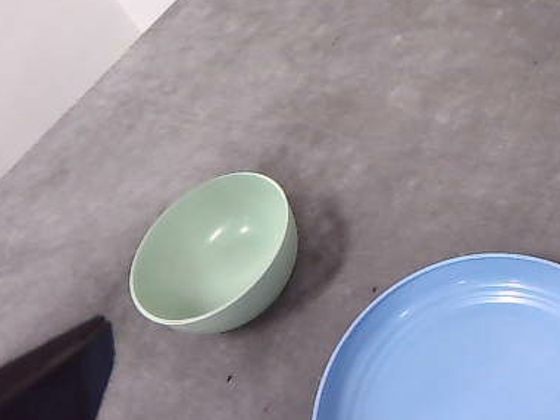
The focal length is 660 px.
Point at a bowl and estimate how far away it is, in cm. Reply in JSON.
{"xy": [215, 253], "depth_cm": 56.9}
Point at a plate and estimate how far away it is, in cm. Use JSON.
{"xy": [484, 401], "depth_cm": 38.8}
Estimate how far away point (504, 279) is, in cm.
42.3
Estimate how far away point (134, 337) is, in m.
0.54
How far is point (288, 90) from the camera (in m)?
0.68
